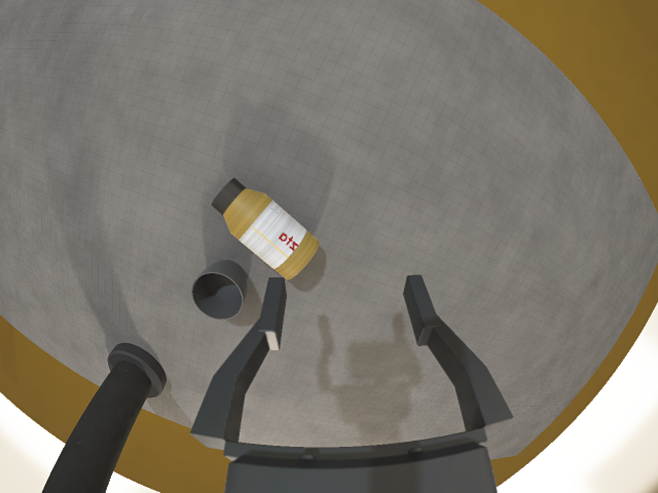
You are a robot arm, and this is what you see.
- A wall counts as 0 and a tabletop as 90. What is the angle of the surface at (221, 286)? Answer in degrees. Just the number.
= 90
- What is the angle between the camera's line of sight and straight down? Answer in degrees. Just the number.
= 20
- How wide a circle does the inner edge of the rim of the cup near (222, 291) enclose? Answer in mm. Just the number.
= 47
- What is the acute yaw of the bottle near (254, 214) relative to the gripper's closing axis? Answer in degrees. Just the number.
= 44
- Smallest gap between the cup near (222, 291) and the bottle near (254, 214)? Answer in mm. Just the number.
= 27
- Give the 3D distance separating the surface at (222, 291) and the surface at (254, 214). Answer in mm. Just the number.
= 104
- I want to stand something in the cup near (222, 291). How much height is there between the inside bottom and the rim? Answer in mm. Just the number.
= 32
